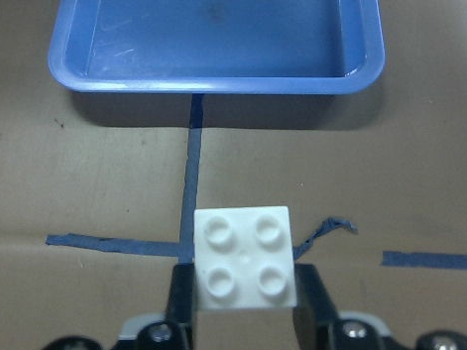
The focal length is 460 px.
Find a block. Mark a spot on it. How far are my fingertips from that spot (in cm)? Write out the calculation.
Where the fingertips would meet: at (245, 296), depth: about 16.0 cm
Block: at (244, 261), depth: about 14.7 cm
Forward = object depth - fingertip depth = 14.7 - 16.0 = -1.3 cm
Right of the fingertips: about -0.1 cm
Down from the fingertips: about -1.6 cm
Total distance = sqrt(forward^2 + right^2 + down^2) = sqrt((-1.3)^2 + (-0.1)^2 + (-1.6)^2) = 2.1 cm
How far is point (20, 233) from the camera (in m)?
0.337
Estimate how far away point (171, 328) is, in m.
0.114
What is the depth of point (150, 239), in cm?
32.8
